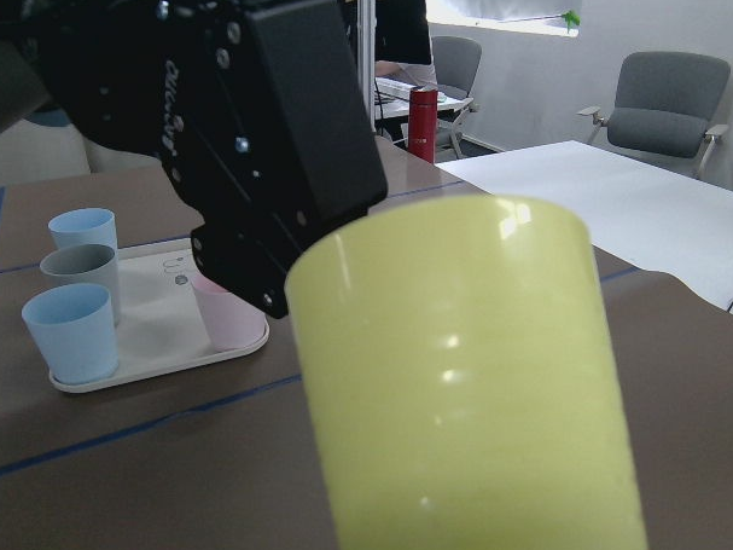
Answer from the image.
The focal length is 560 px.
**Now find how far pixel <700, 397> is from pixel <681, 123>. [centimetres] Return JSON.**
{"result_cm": 232.0}

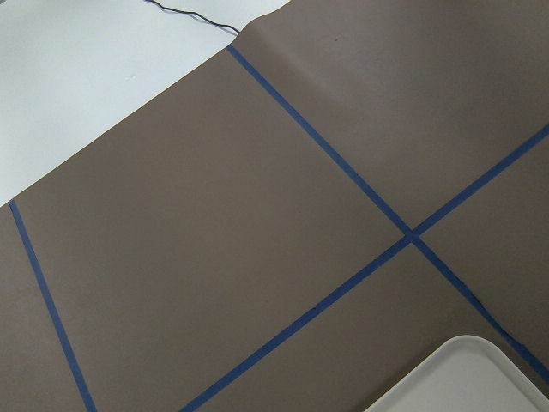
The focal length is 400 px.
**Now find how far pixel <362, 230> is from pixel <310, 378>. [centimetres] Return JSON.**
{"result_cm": 16.9}

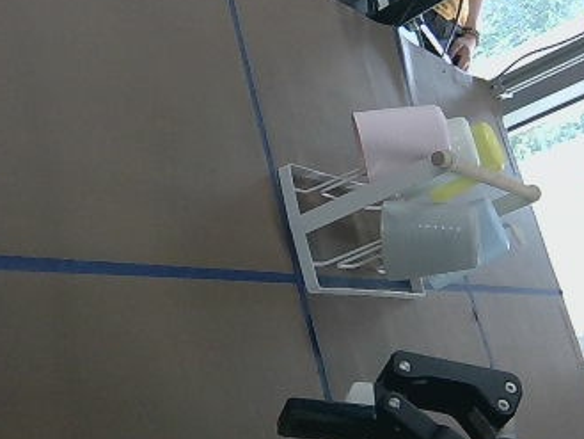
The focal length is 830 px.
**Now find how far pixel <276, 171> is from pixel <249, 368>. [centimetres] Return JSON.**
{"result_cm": 22.5}

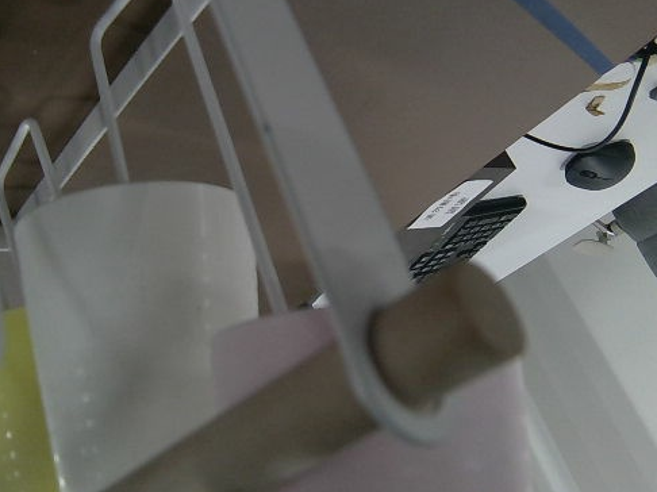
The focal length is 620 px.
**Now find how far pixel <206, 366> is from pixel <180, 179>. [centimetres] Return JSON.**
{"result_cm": 17.8}

